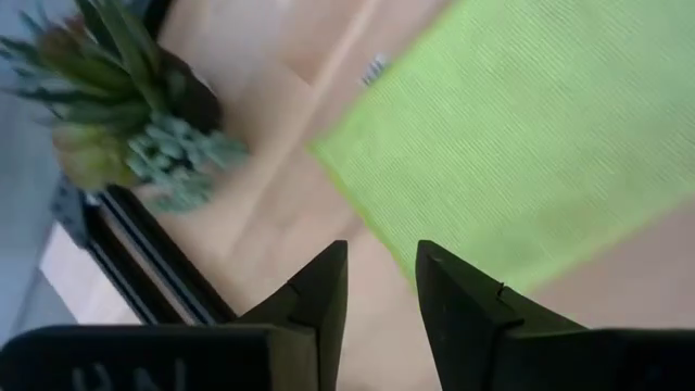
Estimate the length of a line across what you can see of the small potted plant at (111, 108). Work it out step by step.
Actual size: about 10.3 cm
Endpoints: (58, 158), (170, 54)
Apparent size = sqrt((170 - 58)^2 + (158 - 54)^2) = 153 px
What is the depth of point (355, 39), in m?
0.224
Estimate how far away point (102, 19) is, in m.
0.186
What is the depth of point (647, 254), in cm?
17.5
